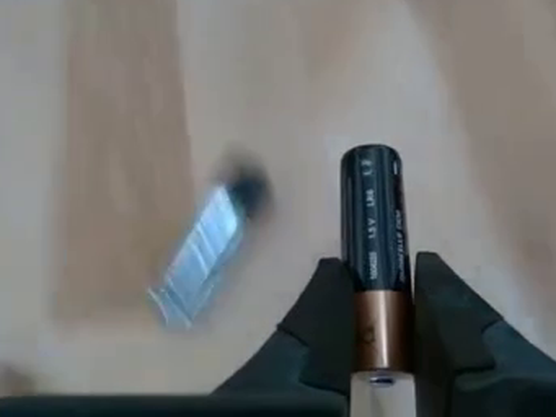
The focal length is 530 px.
Operator: How far from the camera would you say the silvery battery at (x=204, y=246) is, in millimetres? Just the number.
Robot: 158
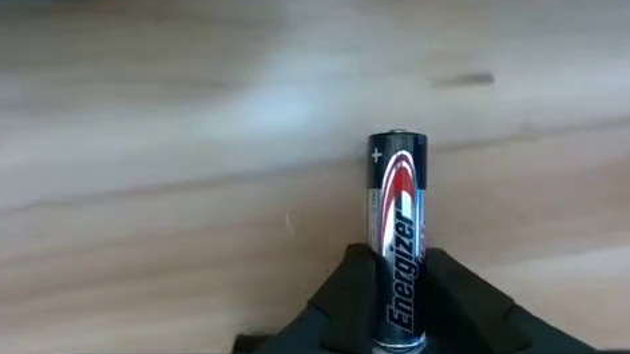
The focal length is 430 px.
Operator: How far from the camera would you say the silvery-grey battery at (x=399, y=241) is, in millimetres? Just the number.
Robot: 87
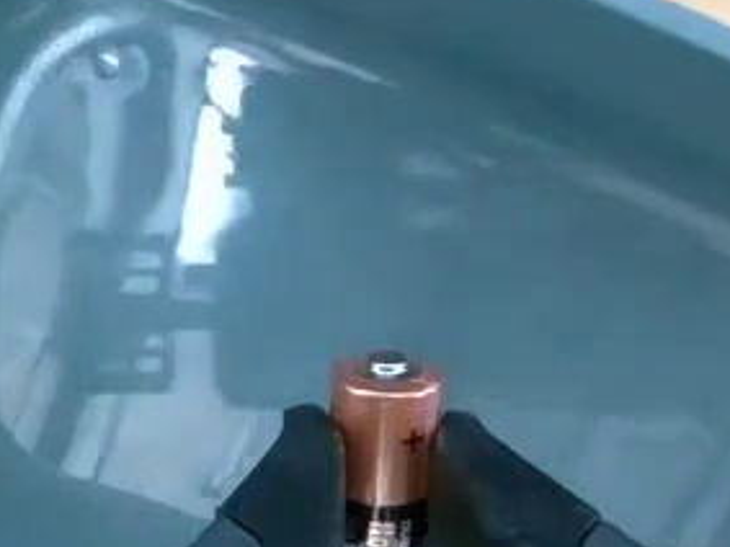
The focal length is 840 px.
Operator: How far from the camera would you say the copper-topped battery at (x=380, y=522) is, in millimetres? Just the number.
Robot: 92
